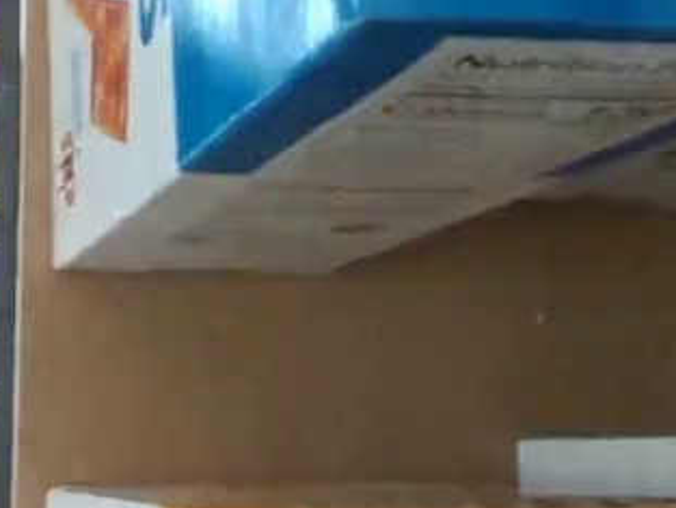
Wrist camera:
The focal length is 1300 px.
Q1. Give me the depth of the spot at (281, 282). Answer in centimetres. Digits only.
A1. 34.6

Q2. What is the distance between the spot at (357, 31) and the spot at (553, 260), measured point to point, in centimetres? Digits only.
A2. 25.0

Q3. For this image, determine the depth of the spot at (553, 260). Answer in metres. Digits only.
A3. 0.376

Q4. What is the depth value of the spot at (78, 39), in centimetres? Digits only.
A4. 28.5

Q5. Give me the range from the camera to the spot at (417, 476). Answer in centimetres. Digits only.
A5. 35.2

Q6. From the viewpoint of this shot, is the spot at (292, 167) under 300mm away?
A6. yes

